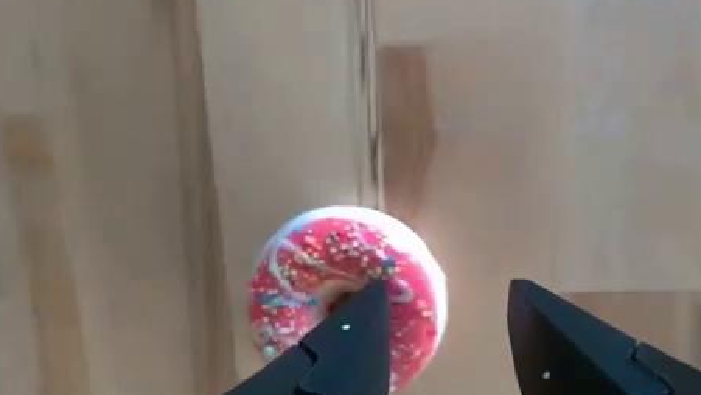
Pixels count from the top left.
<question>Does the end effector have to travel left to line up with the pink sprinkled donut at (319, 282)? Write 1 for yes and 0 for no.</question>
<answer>1</answer>
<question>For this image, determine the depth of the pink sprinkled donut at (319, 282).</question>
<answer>approximately 0.107 m</answer>
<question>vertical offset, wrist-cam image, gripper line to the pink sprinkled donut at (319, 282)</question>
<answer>up: 0.005 m</answer>
